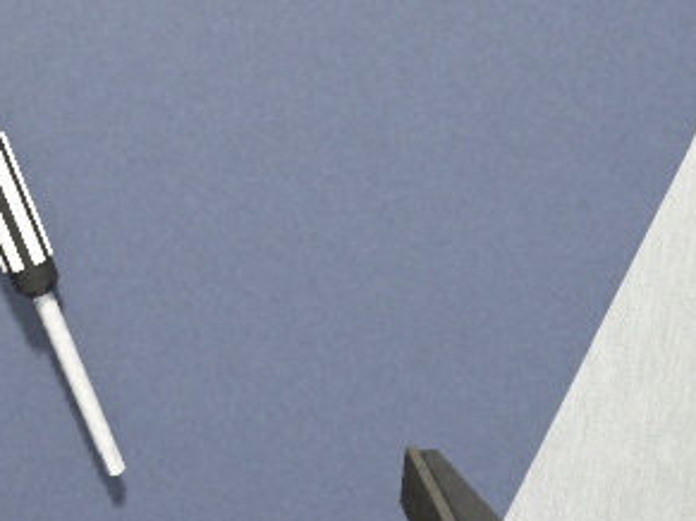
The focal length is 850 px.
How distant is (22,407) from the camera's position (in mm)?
255

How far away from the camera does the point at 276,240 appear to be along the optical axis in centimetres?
26.5

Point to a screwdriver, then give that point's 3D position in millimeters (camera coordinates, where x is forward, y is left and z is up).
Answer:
[27, 259], at (231, 91, 1)

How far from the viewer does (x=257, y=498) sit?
28.5cm

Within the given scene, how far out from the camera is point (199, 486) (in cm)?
27.9

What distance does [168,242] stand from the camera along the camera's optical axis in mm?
256

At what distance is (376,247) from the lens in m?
0.27

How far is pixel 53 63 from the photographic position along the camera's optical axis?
23.5 cm

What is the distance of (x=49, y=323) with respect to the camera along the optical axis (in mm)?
241
